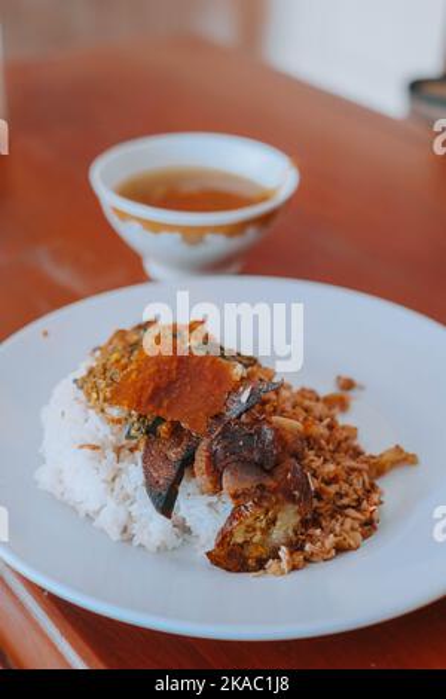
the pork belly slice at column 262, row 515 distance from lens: 57 centimeters
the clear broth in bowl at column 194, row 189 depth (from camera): 81 centimeters
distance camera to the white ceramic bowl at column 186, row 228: 74 centimeters
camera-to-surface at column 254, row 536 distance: 57 centimeters
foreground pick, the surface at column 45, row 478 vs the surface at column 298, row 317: the surface at column 45, row 478
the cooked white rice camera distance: 61 centimeters
